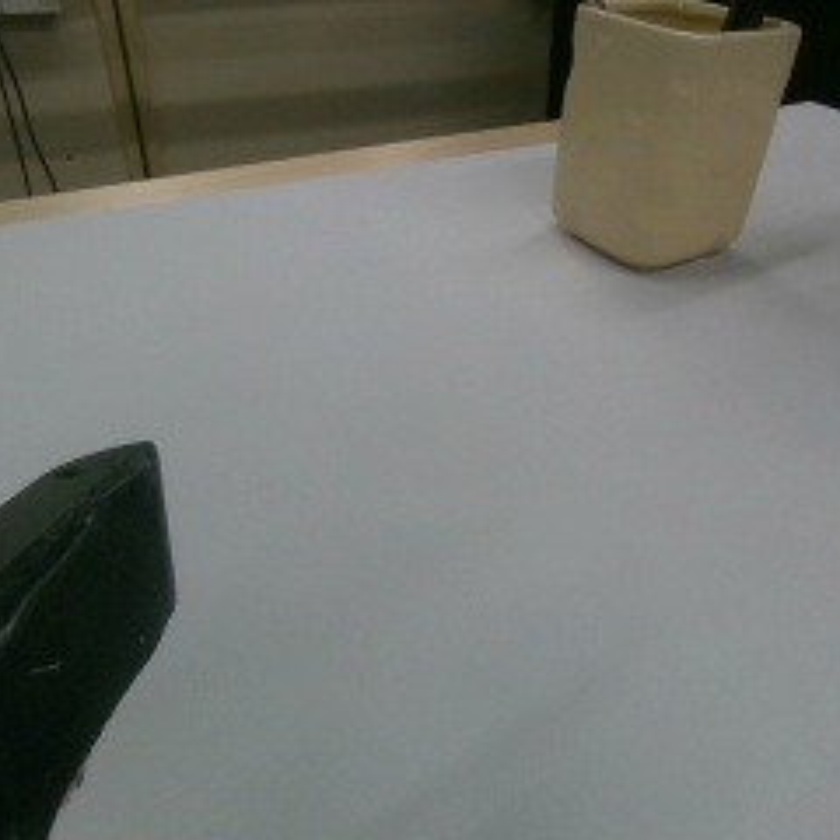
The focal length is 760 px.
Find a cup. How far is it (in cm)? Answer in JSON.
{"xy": [677, 82], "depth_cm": 31.9}
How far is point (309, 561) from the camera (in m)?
0.216
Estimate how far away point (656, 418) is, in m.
0.280
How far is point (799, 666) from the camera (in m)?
0.197
